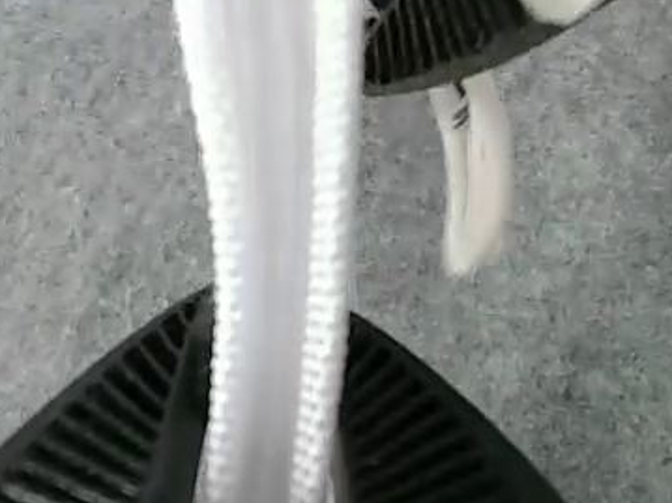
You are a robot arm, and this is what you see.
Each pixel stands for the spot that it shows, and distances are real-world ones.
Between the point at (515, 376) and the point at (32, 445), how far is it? Around 21.0 centimetres.
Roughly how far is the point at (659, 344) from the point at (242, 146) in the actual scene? Around 21.2 centimetres.
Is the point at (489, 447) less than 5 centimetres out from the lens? Nope.
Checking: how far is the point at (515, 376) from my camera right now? Around 28.4 centimetres.
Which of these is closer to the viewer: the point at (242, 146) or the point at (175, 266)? The point at (242, 146).
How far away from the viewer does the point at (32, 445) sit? Around 9.6 centimetres.
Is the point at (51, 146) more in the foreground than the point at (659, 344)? Nope.
